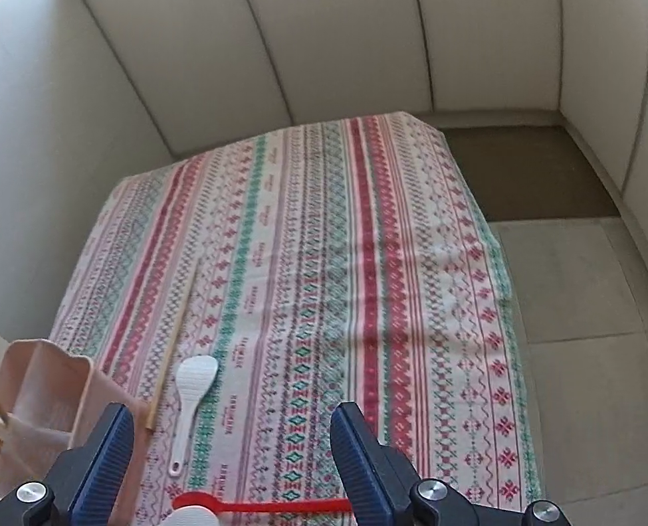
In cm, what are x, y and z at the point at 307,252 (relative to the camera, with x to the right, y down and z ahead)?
(-2.0, -1.3, 49.4)

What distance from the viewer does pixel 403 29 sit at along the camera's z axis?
888 mm

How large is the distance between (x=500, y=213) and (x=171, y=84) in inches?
35.99

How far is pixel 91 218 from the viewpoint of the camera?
801 mm

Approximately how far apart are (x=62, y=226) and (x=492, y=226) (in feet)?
3.06

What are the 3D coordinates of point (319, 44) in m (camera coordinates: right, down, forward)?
(0.015, -0.551, 0.931)

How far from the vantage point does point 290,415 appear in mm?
360

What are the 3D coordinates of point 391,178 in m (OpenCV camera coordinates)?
(0.096, -0.116, 0.551)

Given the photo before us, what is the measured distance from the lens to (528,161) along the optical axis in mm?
1002

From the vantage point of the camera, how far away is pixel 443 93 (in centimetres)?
102.1

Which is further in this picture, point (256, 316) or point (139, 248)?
point (139, 248)

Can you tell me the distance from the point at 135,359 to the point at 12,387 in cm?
15.9

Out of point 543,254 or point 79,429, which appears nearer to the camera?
point 79,429

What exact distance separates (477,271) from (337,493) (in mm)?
271

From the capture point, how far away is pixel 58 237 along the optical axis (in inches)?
27.24

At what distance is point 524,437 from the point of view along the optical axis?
12.13 inches

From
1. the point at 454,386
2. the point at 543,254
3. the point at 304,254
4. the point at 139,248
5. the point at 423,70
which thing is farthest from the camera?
the point at 423,70

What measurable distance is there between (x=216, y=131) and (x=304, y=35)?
40.1cm

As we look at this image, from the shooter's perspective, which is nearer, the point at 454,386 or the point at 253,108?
the point at 454,386

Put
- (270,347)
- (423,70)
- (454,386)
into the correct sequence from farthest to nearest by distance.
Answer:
(423,70)
(270,347)
(454,386)

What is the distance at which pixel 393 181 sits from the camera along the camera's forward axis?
54.6cm

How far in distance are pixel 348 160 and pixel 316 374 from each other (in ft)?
1.11

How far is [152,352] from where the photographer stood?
432 mm
